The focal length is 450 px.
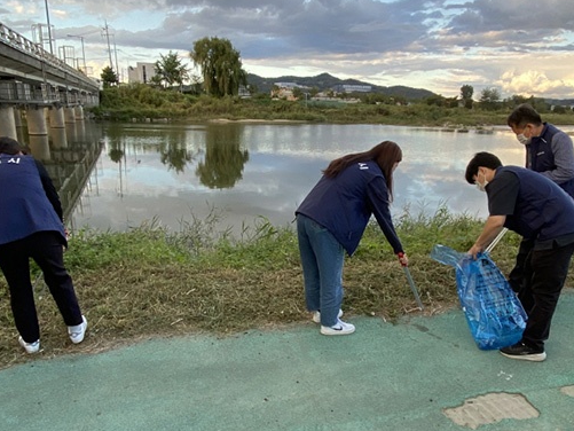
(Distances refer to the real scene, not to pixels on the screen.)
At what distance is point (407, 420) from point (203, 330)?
1412 mm

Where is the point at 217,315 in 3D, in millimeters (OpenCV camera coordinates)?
(-475, 685, 3069)

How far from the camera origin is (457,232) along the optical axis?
585 centimetres

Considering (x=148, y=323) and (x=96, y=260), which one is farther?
(x=96, y=260)

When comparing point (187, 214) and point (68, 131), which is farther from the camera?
point (68, 131)

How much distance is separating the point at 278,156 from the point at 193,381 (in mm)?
16175

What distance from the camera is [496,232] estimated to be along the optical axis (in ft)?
8.06

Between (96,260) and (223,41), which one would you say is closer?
(96,260)

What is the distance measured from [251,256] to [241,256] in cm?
11

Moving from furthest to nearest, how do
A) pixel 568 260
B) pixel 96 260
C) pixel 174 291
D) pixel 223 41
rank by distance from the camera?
pixel 223 41, pixel 96 260, pixel 174 291, pixel 568 260

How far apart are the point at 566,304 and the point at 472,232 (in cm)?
241

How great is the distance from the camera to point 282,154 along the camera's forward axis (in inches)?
749

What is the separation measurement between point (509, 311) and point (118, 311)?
2.56m

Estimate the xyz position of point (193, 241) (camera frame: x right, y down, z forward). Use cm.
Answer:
(-123, 34, 592)

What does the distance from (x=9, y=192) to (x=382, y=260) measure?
3.06 meters

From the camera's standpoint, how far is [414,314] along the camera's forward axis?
10.4 feet

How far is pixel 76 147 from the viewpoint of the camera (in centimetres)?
2359

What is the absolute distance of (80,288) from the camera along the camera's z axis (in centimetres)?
346

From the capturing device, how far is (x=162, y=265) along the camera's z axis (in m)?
3.98

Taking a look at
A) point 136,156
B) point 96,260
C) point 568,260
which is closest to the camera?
point 568,260

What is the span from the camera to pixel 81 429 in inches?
80.9

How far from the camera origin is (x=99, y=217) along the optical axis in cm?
875

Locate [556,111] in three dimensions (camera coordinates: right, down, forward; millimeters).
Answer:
(39289, -15123, 63454)
